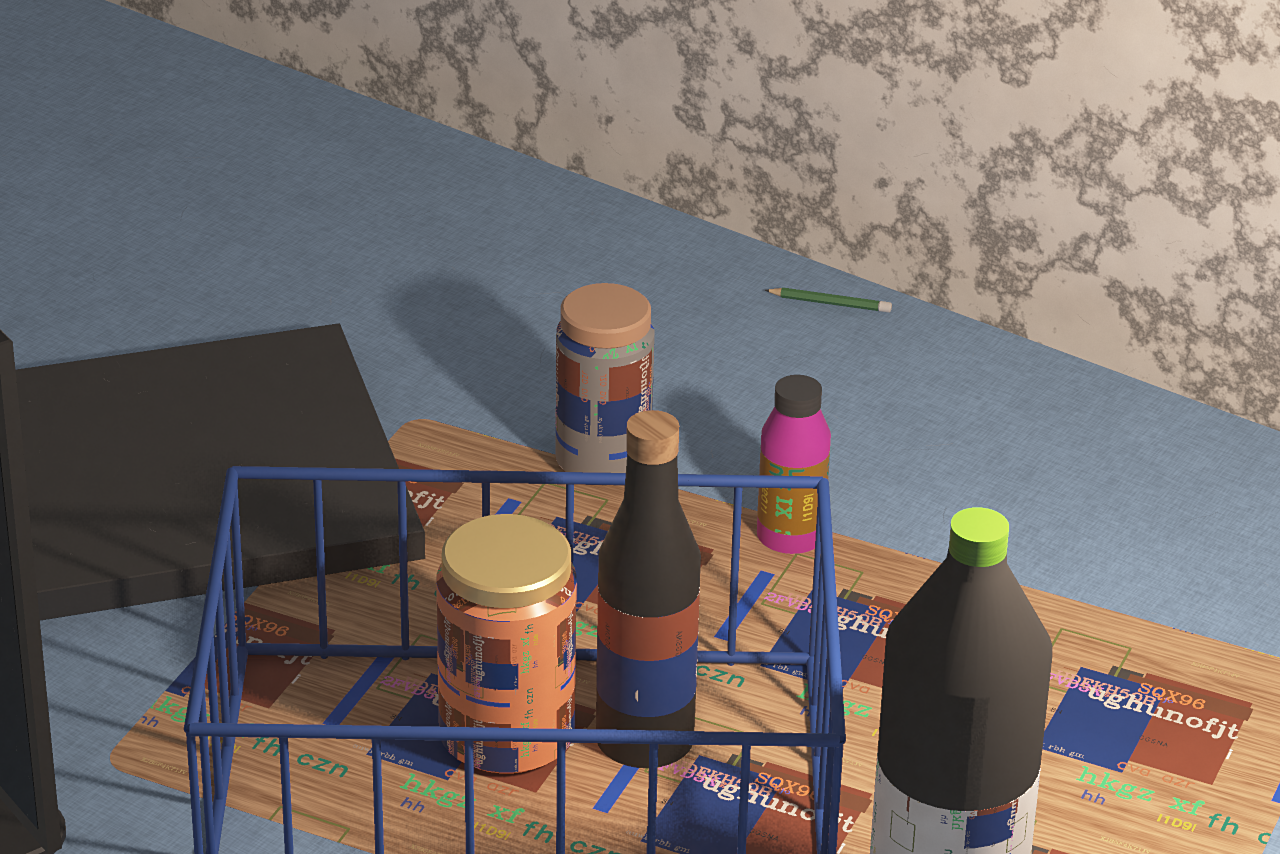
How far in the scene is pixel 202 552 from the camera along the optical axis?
2.299m

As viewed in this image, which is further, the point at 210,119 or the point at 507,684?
the point at 210,119

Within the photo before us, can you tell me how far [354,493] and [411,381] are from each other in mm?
169

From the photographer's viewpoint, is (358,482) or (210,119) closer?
(358,482)

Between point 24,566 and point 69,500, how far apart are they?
57.3 centimetres

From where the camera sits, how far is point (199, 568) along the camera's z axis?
2.288m

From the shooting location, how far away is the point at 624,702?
2.145 metres

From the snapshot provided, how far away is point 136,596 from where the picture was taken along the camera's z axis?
7.502 feet

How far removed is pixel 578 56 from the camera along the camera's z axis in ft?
9.060

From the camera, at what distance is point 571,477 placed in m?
2.170

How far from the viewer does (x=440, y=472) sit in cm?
217.0

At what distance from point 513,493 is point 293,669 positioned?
0.230 metres

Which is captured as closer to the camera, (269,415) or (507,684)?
(507,684)

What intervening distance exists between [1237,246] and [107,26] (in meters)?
0.959

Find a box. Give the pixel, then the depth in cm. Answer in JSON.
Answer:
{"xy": [171, 452], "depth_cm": 238.8}

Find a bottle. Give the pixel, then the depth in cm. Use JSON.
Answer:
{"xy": [792, 454], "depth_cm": 230.4}

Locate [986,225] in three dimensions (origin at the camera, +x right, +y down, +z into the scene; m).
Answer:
(0.251, -0.146, 2.613)

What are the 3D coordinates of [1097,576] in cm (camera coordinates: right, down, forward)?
(29.6, 9.7, 233.6)

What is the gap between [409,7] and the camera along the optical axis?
2839mm
